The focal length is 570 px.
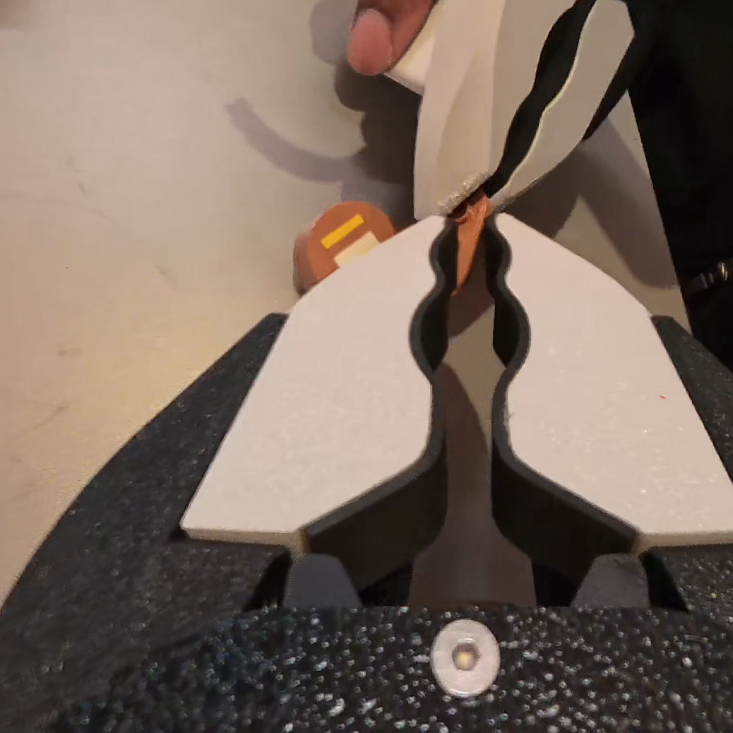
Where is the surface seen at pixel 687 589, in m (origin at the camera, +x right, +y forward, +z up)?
(0.033, 0.057, -0.022)

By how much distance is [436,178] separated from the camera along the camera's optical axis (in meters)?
0.13

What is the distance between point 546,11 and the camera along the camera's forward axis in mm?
122

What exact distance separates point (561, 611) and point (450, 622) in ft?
0.03

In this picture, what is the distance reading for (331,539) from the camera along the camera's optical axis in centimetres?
7.0

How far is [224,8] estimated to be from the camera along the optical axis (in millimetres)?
225

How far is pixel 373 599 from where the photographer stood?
176 millimetres

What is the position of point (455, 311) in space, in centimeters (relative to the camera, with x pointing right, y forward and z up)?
(3.5, 20.6, 2.2)

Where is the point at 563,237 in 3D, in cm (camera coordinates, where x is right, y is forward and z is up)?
(8.5, 22.5, 5.6)

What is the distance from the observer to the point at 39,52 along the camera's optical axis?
20.4cm

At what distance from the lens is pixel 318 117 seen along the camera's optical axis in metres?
0.22

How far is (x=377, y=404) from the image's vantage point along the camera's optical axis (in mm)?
81

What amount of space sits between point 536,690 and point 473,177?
0.11 meters

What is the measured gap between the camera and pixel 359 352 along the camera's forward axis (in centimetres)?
9.0
